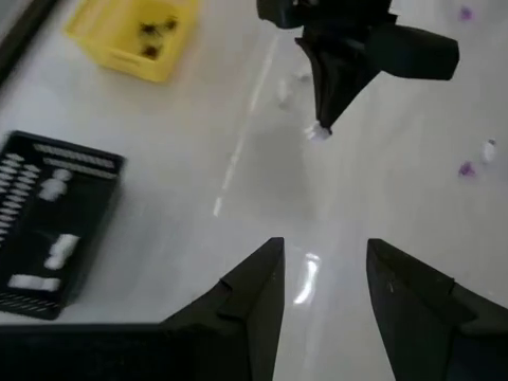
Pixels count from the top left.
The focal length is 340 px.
estimated depth of the black basket located at x=12, y=223 - 34 centimeters
left/right shift for the black basket located at x=12, y=223 - left: 29 centimeters
